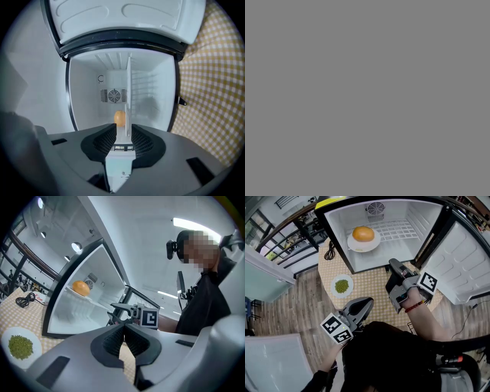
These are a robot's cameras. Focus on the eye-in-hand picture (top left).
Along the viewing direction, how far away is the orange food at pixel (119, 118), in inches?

It's roughly 9.5 in from the lens.

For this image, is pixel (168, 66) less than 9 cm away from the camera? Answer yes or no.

no

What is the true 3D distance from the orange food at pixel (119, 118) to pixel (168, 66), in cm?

Roughly 30.7 cm in a straight line.

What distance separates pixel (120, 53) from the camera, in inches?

That's 7.0 in.

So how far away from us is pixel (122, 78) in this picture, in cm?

Estimated at 37.1 cm.

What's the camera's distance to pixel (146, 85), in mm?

Looks like 380 mm.

